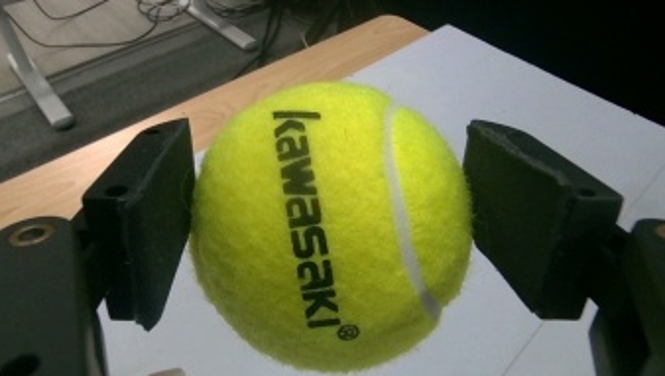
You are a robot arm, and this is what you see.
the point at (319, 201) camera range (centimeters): 7
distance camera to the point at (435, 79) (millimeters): 518
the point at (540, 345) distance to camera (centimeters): 30
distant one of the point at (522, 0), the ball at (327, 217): point at (522, 0)
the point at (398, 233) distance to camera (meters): 0.07
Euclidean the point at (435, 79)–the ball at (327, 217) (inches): 19
